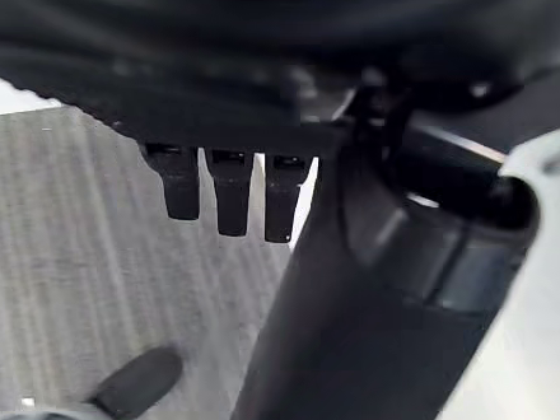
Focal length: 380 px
Question: Work out how far pixel (359,385) is from the camera's viewpoint. I need it in inches. No need to be exact.
Answer: Around 2 in

Question: which one is more distant pixel (166,171) or pixel (182,276)
Answer: Pixel (182,276)

Question: Find the depth of pixel (79,130). I need it in inches. No need to be exact.
Answer: Around 27 in

Question: i need the depth for pixel (237,245)
I need it in inches. No need to be exact.
Answer: Around 27 in

Question: Next: pixel (79,306) or pixel (396,330), which is closer to the camera?
Answer: Pixel (396,330)

Question: Distance, pixel (396,330) to pixel (79,306)? I need it in inches. No need to be exact.
Answer: Around 25 in

Question: Any idea how far pixel (166,171) is from pixel (79,130)? I need it in inches. No need to be exact.
Answer: Around 26 in

Question: Checking: how far is pixel (359,385) from pixel (182,276)? I need it in inches. No need to be exact.
Answer: Around 24 in

